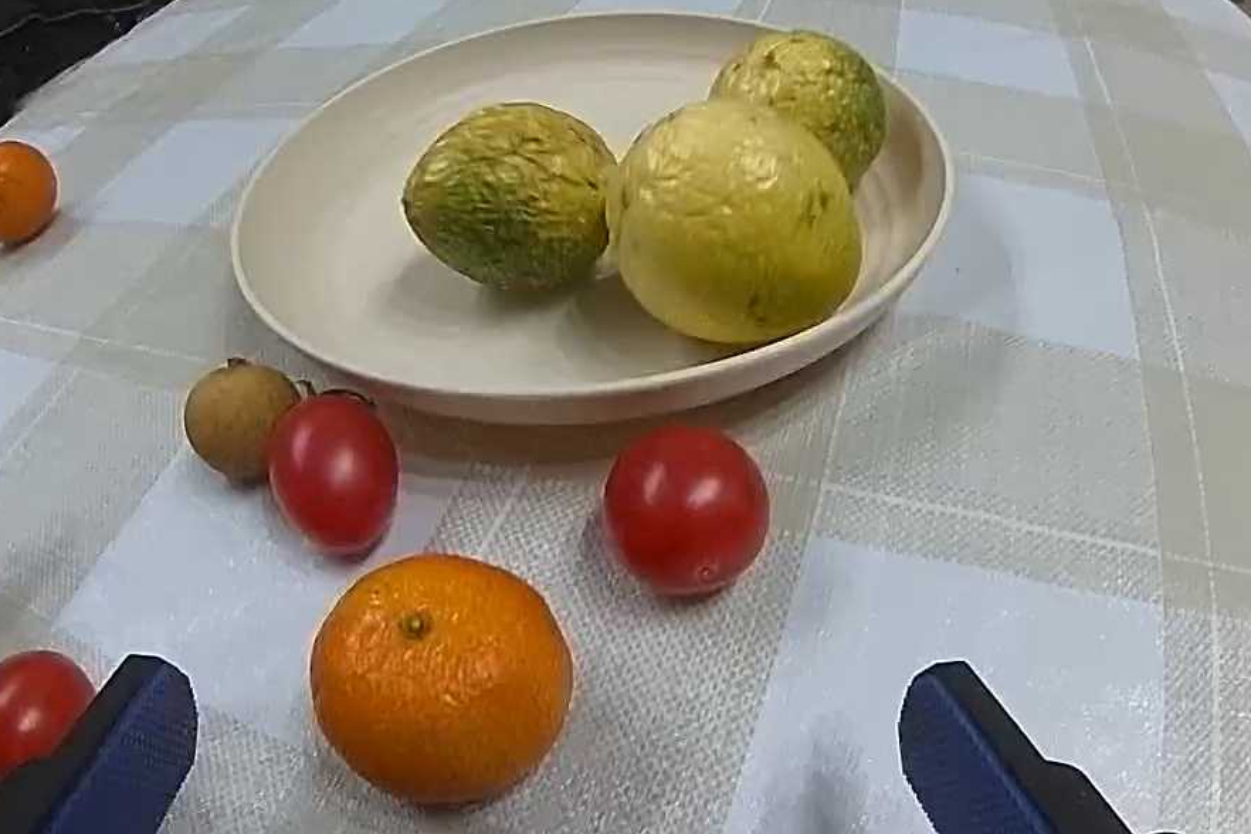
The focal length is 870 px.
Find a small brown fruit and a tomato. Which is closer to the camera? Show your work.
Small brown fruit: pixel (233, 407), depth ≈ 18.3 cm
Tomato: pixel (682, 504), depth ≈ 14.6 cm
Depths: 14.6 < 18.3
Answer: tomato
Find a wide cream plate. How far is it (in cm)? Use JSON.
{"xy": [335, 274], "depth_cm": 24.0}
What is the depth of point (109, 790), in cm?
8.2
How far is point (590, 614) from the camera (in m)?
0.163
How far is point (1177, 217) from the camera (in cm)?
21.9
